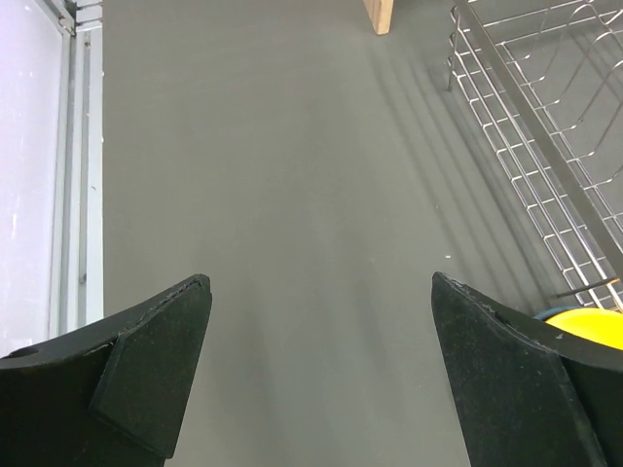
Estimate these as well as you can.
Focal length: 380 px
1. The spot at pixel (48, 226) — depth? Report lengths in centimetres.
Around 42.8 centimetres.
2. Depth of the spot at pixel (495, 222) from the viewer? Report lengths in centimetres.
Somewhere near 34.9 centimetres.
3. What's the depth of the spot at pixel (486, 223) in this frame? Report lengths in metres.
Depth: 0.349 metres.
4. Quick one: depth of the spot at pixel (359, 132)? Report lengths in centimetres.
The camera is 39.1 centimetres from the spot at pixel (359, 132).
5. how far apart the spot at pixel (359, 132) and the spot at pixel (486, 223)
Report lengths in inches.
6.0 inches
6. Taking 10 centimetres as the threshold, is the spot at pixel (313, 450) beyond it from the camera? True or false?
true
